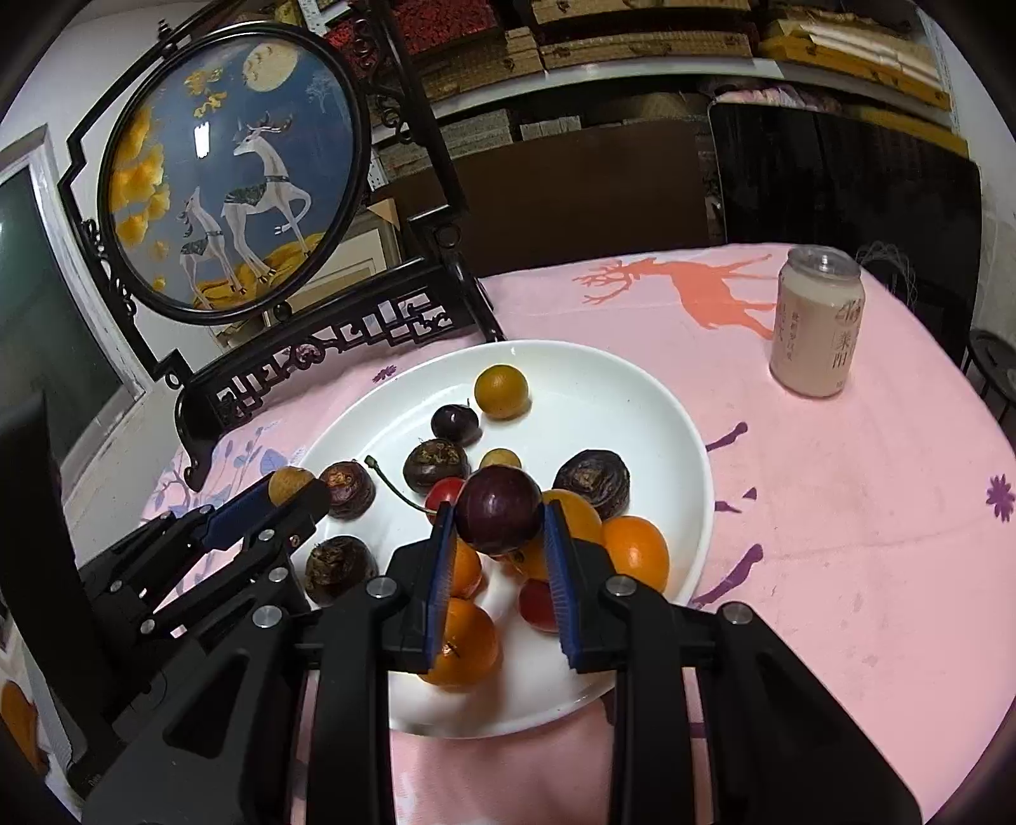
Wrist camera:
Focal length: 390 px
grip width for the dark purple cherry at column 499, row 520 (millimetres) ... 27
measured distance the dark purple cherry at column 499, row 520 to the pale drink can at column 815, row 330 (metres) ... 0.219
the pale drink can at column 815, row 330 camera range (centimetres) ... 17.8
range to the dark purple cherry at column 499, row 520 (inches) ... 4.4
